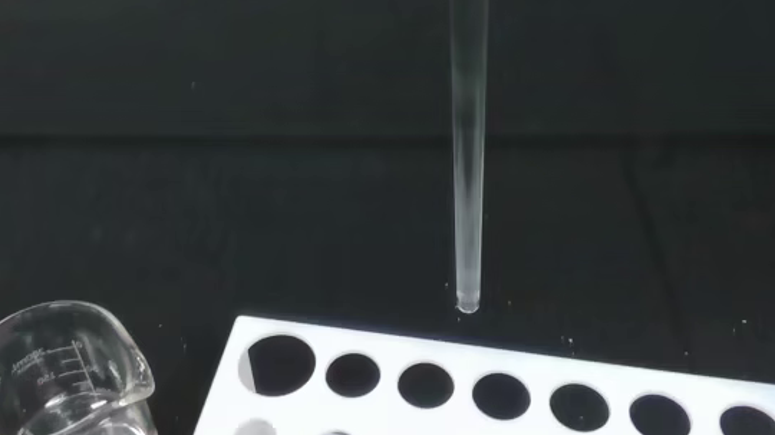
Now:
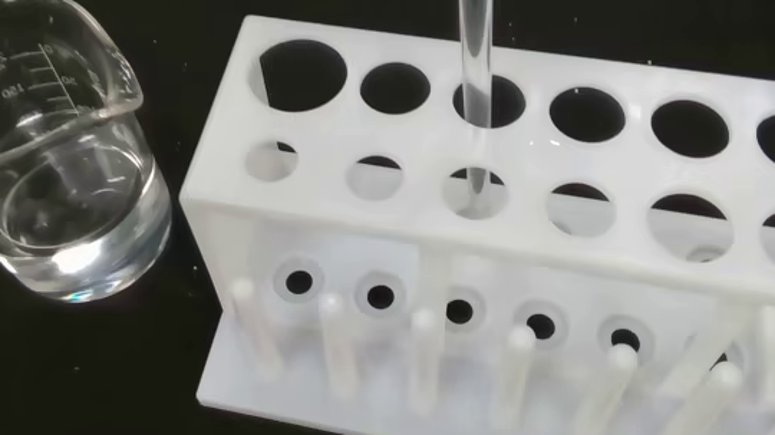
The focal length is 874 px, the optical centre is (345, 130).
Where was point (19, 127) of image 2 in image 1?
[48, 406]
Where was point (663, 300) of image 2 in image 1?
out of view
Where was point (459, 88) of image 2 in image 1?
[403, 374]
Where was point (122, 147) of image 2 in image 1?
[131, 423]
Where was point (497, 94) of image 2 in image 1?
[432, 378]
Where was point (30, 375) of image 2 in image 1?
out of view
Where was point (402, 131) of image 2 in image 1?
[358, 410]
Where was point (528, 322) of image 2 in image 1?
out of view
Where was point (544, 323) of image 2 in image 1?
out of view
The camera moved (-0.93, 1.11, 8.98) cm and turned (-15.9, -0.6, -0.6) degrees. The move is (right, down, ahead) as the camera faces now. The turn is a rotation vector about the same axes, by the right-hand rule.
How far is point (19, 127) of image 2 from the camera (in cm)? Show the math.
Match in image 1: (48, 406)
Lens distortion: small
Corrected for the turn = (48, 406) rotated by (15.9, 0.6, 0.6) degrees = (70, 151)
Parallax in x = 70 - 19 = 51 px
Pixels from centre = 70 - 345 = -275 px
Depth = (focal length * move right - pixels from centre * move ahead) / parallax = (874 * (-0.93) - (-275) * 8.98) / 51 = (-812.82 - (-2469.5)) / 51 = 1656.68 / 51 = 32.5 cm
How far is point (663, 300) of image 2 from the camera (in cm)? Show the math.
Match in image 1: out of view, so can't triangulate
Estimated depth ~ 31.5 cm
